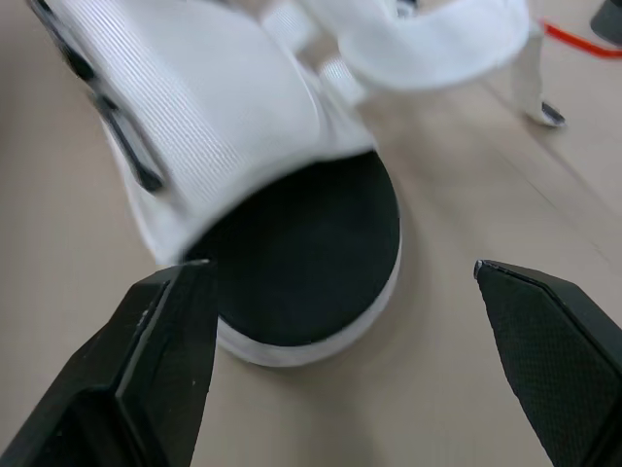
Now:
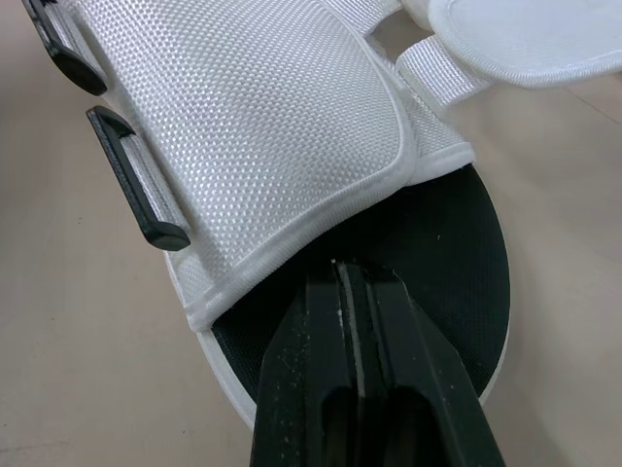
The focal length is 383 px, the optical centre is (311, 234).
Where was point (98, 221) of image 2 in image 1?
[68, 167]
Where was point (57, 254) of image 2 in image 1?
[26, 187]
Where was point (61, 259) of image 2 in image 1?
[29, 191]
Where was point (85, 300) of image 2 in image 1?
[41, 226]
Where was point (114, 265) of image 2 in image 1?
[73, 203]
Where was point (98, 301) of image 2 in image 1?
[53, 228]
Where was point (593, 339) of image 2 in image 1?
[459, 321]
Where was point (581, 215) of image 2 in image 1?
[480, 228]
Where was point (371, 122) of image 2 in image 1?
[287, 108]
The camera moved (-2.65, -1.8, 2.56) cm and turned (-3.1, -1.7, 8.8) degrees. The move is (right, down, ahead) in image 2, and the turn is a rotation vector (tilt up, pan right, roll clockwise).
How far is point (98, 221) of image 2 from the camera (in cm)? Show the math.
Match in image 1: (68, 167)
Lens distortion: small
With the camera's turn undone = (68, 167) rotated by (3.1, 1.7, -8.8) degrees = (73, 184)
Shift in y = 184 - 221 = -37 px
Pixels from centre = 184 - 234 = -50 px
Depth = (focal length * move down - pixels from centre * move ahead) / shift = (383 * (-1.8) - (-50) * 2.56) / (-37) = (-689.4 - (-128)) / (-37) = -561.4 / (-37) = 15.2 cm
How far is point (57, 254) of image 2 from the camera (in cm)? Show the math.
Match in image 1: (26, 187)
Lens distortion: small
With the camera's turn undone = (26, 187) rotated by (3.1, 1.7, -8.8) degrees = (37, 210)
Shift in y = 210 - 254 = -44 px
Pixels from centre = 210 - 234 = -24 px
Depth = (focal length * move down - pixels from centre * move ahead) / shift = (383 * (-1.8) - (-24) * 2.56) / (-44) = (-689.4 - (-61.44)) / (-44) = -627.96 / (-44) = 14.3 cm
